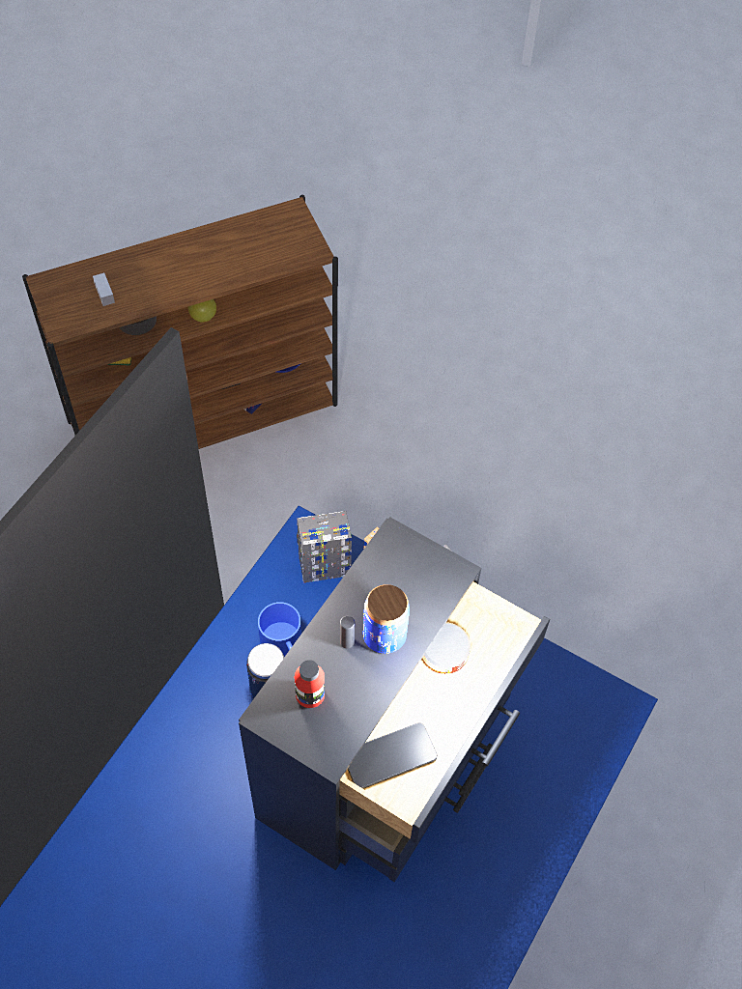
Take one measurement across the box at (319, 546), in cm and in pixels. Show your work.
True size: about 10.9 cm
Edge pixels: (299, 550), (351, 542)
Apparent size = sqrt((351 - 299)^2 + (550 - 542)^2) = 53 px
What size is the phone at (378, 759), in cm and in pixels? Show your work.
True size: about 14.4 cm
Edge pixels: (349, 771), (430, 740)
Apparent size = sqrt((430 - 349)^2 + (771 - 740)^2) = 87 px
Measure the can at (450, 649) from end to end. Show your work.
True size: about 8.6 cm
Edge pixels: (436, 671), (463, 631)
Apparent size = sqrt((463 - 436)^2 + (671 - 631)^2) = 48 px
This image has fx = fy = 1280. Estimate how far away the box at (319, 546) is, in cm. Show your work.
Depth = focal length * true size / apparent size = 1280 * 10.9 / 53 = 263.2 cm
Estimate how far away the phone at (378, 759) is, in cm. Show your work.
Depth = focal length * true size / apparent size = 1280 * 14.4 / 87 = 211.9 cm
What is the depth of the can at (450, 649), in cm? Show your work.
Depth = focal length * true size / apparent size = 1280 * 8.6 / 48 = 229.3 cm
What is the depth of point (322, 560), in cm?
265.7
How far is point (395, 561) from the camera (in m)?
2.195
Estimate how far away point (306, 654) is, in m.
2.101
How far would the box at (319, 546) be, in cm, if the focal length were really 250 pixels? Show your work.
Depth = focal length * true size / apparent size = 250 * 10.9 / 53 = 51.4 cm
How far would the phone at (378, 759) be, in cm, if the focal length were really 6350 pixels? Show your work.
Depth = focal length * true size / apparent size = 6350 * 14.4 / 87 = 1051.0 cm
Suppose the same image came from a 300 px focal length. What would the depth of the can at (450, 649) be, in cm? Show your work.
Depth = focal length * true size / apparent size = 300 * 8.6 / 48 = 53.8 cm
